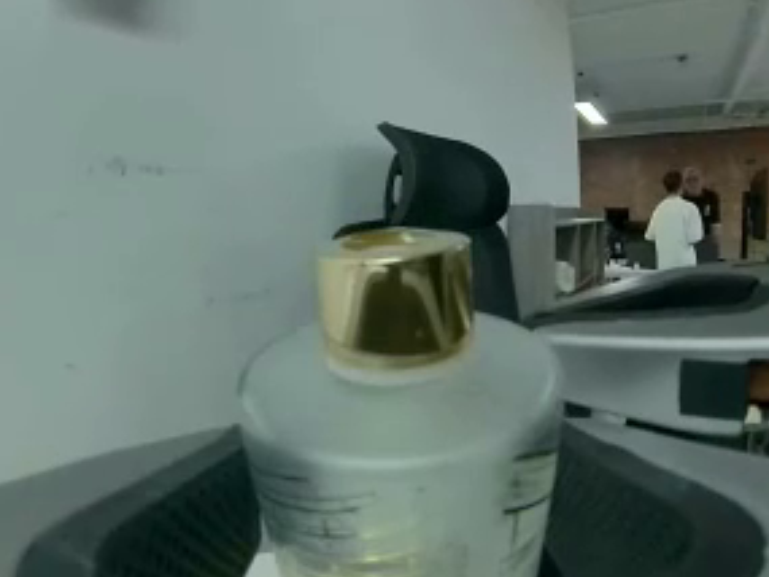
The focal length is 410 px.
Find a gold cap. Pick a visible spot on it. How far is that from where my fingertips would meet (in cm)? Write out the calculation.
Where the fingertips would meet: at (433, 418), depth ≈ 11.0 cm
Gold cap: at (395, 300), depth ≈ 6.4 cm
Forward = object depth - fingertip depth = 6.4 - 11.0 = -4.6 cm
Right of the fingertips ≈ -1.0 cm
Down from the fingertips ≈ -4.2 cm
Straight-line distance = sqrt(forward^2 + right^2 + down^2) = sqrt((-4.6)^2 + (-1.0)^2 + (-4.2)^2) = 6.3 cm
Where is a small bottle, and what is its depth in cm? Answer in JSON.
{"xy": [400, 494], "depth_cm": 5.8}
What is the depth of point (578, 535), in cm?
6.9
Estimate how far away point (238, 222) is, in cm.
41.9
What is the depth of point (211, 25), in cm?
37.9
